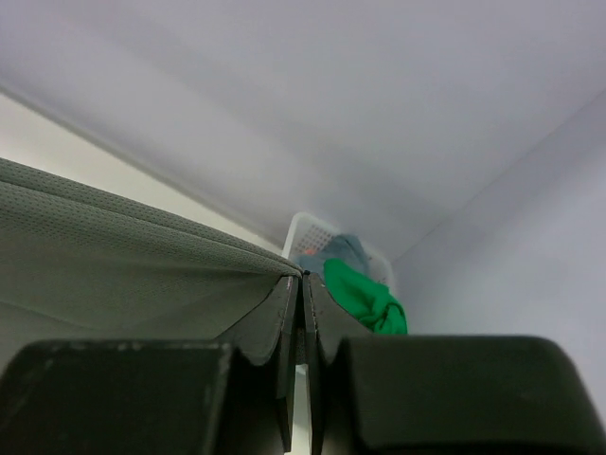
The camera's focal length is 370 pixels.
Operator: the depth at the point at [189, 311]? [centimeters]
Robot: I'd estimate 16.2 centimeters.
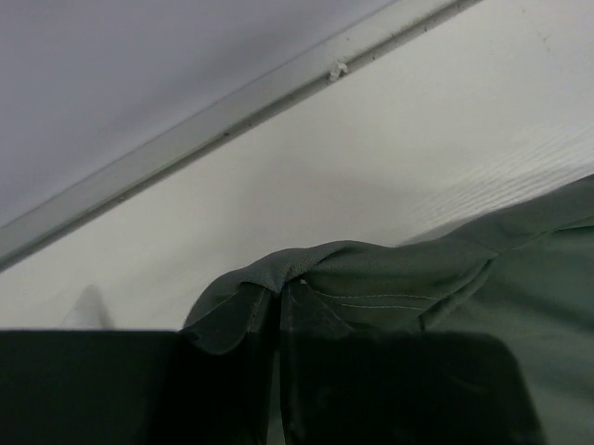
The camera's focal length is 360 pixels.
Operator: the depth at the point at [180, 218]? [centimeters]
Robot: I'd estimate 23.9 centimeters.
